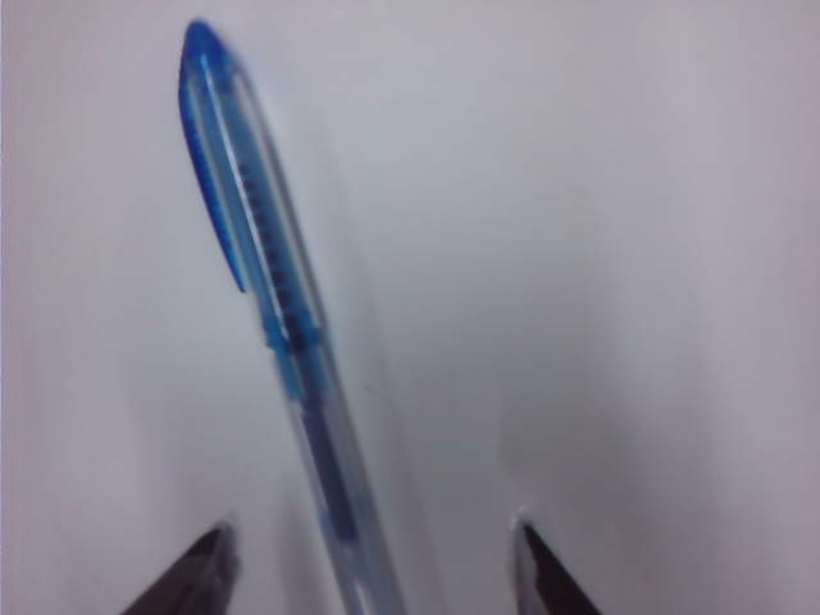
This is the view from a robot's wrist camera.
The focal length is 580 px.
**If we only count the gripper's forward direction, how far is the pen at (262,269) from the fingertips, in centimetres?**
5.1 centimetres

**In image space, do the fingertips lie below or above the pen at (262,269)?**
below

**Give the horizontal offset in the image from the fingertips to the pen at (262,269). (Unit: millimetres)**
26 millimetres left

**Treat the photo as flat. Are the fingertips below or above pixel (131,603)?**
above

